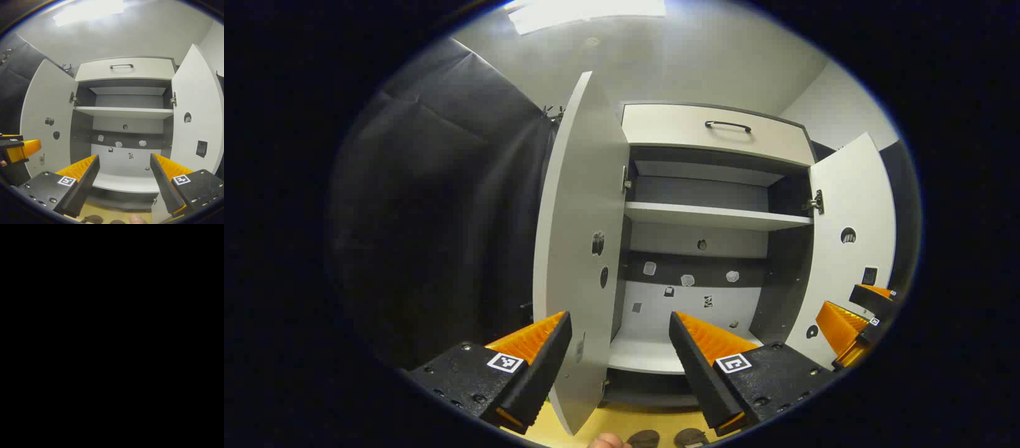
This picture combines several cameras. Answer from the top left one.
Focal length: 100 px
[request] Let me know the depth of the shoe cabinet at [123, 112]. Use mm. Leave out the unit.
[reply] 439
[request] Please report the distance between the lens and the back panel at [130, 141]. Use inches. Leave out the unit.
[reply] 24.4
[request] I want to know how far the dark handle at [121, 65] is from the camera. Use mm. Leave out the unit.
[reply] 437
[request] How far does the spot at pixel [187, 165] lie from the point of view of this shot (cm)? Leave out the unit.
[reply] 17.5
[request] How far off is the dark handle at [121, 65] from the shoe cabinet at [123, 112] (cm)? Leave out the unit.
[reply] 25.7
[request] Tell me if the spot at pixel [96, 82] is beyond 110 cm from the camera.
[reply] no
